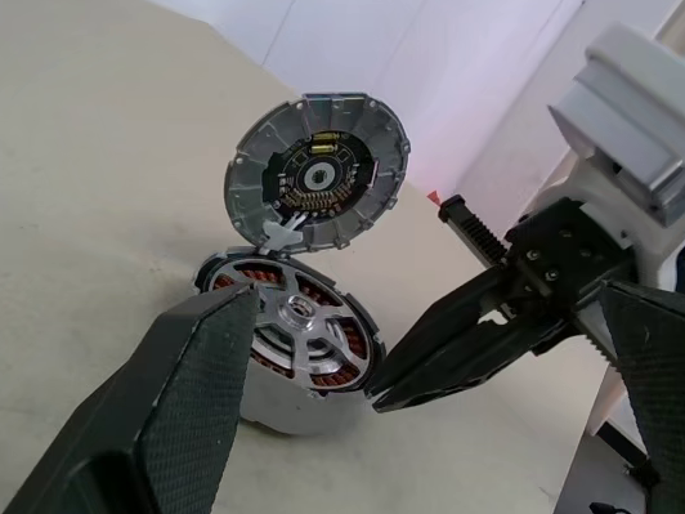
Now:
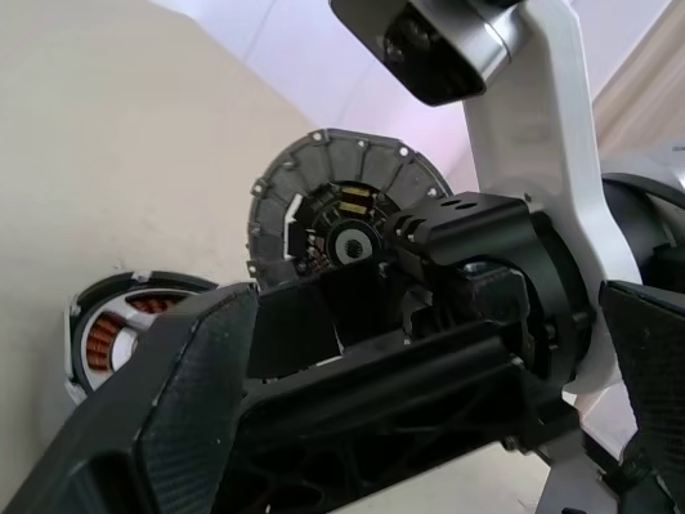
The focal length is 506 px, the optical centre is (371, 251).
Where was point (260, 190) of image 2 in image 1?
moved
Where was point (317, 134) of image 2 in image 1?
moved
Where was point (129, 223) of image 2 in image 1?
[137, 190]
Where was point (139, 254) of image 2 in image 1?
[144, 214]
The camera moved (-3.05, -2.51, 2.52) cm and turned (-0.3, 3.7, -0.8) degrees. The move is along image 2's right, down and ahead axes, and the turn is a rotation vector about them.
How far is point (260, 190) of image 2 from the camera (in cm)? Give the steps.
Match in image 1: it moved, so can't triangulate
Depth by eye ~ 16.2 cm
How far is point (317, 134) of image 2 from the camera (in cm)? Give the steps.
Match in image 1: it moved, so can't triangulate
Depth by eye ~ 15.2 cm
